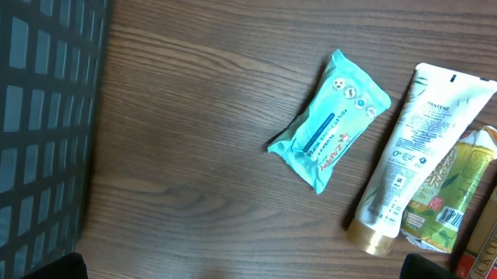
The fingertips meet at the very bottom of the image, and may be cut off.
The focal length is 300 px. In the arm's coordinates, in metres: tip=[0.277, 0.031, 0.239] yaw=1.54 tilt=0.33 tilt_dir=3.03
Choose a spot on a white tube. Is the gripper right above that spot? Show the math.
White tube: at (420, 145)
Spot straight below the gripper: (231, 167)
Gap right in the image: about 0.193 m
Gap up in the image: about 0.030 m
Image right, in the arm's axes = (cos(yaw), sin(yaw)) = (cos(1.54), sin(1.54)) = (0.031, 1.000)
Image up, in the arm's axes = (-sin(yaw), cos(yaw)) = (-1.000, 0.031)
Move = gap right * image right + gap up * image up = 0.193 * (0.031, 1.000) + 0.030 * (-1.000, 0.031) = (-0.024, 0.194) m
New position = tip + move = (0.277, 0.031) + (-0.024, 0.194) = (0.253, 0.225) m
Length of the move = sqrt((-0.024)^2 + 0.194^2) = 0.195 m
Lined up (within 0.02 m)? 0.195 >= 0.02, so no
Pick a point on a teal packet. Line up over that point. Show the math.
Teal packet: at (330, 121)
Spot straight below the gripper: (231, 167)
Gap right in the image: about 0.101 m
Gap up in the image: about 0.053 m
Image right, in the arm's axes = (cos(yaw), sin(yaw)) = (cos(1.54), sin(1.54)) = (0.031, 1.000)
Image up, in the arm's axes = (-sin(yaw), cos(yaw)) = (-1.000, 0.031)
Move = gap right * image right + gap up * image up = 0.101 * (0.031, 1.000) + 0.053 * (-1.000, 0.031) = (-0.050, 0.103) m
New position = tip + move = (0.277, 0.031) + (-0.050, 0.103) = (0.227, 0.134) m
Length of the move = sqrt((-0.050)^2 + 0.103^2) = 0.114 m
Lined up before the move (within 0.02 m)? 0.114 >= 0.02, so no
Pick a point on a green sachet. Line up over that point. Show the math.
Green sachet: at (452, 191)
Spot straight below the gripper: (231, 167)
Gap right in the image: about 0.226 m
Gap up in the image: about -0.016 m
Image right, in the arm's axes = (cos(yaw), sin(yaw)) = (cos(1.54), sin(1.54)) = (0.031, 1.000)
Image up, in the arm's axes = (-sin(yaw), cos(yaw)) = (-1.000, 0.031)
Move = gap right * image right + gap up * image up = 0.226 * (0.031, 1.000) + (-0.016) * (-1.000, 0.031) = (0.023, 0.226) m
New position = tip + move = (0.277, 0.031) + (0.023, 0.226) = (0.300, 0.257) m
Length of the move = sqrt(0.023^2 + 0.226^2) = 0.227 m
Lined up before the move (within 0.02 m)? 0.227 >= 0.02, so no
